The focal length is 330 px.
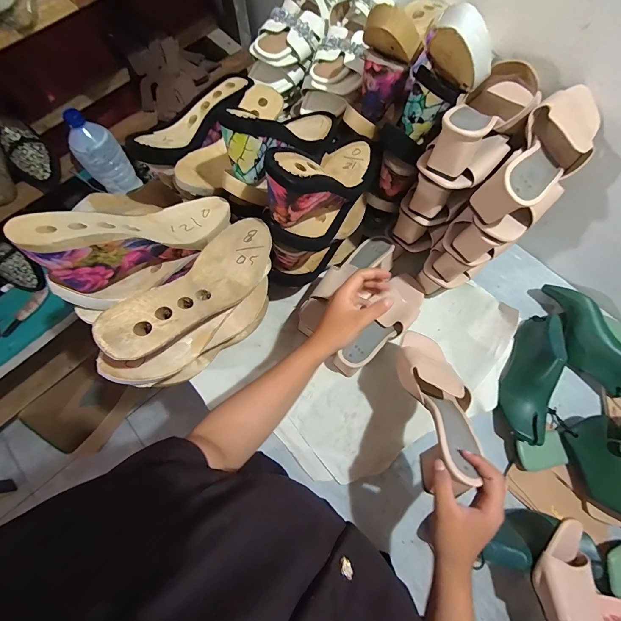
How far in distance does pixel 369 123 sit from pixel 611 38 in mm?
303

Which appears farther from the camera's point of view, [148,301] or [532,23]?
[532,23]

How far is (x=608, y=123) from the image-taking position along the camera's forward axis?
45.4 cm

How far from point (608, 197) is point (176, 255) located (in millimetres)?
668

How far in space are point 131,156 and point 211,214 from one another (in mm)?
428

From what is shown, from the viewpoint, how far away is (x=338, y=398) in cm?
58.8

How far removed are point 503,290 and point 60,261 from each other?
72.7 cm

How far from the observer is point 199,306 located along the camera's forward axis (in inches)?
14.46

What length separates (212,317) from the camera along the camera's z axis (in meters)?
0.43

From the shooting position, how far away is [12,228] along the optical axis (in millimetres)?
319

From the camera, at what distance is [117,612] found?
17.2cm

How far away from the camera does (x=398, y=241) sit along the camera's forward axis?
2.010 ft

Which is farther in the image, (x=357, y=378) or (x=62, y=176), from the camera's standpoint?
(x=62, y=176)

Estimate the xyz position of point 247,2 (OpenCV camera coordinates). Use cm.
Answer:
(-15.8, -76.7, 81.1)

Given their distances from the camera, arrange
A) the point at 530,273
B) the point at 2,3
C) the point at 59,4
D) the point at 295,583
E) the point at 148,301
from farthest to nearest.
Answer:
the point at 530,273
the point at 59,4
the point at 2,3
the point at 148,301
the point at 295,583

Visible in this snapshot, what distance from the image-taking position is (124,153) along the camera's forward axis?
2.270ft

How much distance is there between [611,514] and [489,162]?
22.59 inches

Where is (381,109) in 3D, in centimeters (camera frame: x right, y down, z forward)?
(10.5, -29.5, 47.7)

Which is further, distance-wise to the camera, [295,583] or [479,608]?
[479,608]

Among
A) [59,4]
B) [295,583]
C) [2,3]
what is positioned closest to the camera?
[295,583]

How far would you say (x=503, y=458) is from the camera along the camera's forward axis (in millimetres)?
553

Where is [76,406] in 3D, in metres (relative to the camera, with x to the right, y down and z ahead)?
(-0.909, 0.372, 1.265)
